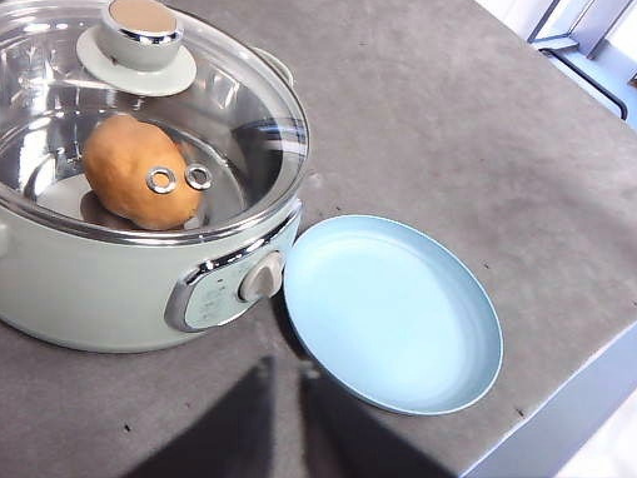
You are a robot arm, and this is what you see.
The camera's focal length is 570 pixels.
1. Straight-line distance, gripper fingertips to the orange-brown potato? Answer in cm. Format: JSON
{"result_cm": 28.6}
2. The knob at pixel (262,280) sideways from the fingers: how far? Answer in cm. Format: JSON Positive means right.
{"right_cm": -1.6}
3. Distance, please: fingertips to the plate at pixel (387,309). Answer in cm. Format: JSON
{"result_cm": 37.4}
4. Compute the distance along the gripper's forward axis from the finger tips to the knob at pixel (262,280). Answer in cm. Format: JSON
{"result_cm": 22.7}
